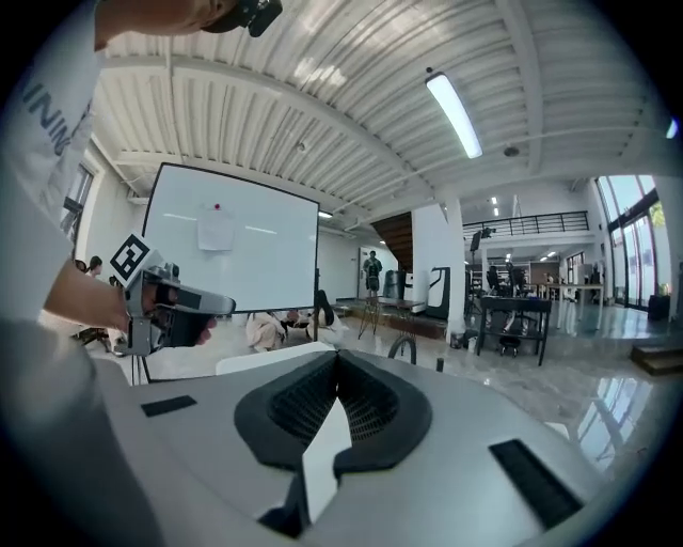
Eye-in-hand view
Depth of the spot at (427, 225) from the viewer?
It's 3.58 m away.

How far from the camera would you say the spot at (398, 313) is?
The camera is 3.53 m from the spot at (398, 313).

Need the farther of the spot at (306, 340) and the spot at (291, 278) from the camera.
the spot at (306, 340)

Based on this photo, what's the distance between the spot at (342, 290) and the spot at (291, 278)?
~4.23 m

The spot at (369, 239) is it farther from camera than the spot at (290, 245)? True or false?
true

So how far is the spot at (398, 313) from the spot at (306, 340)?
The distance is about 2.14 m.

Tell me the distance from the camera to the spot at (342, 290).
Maybe 5.35 m.

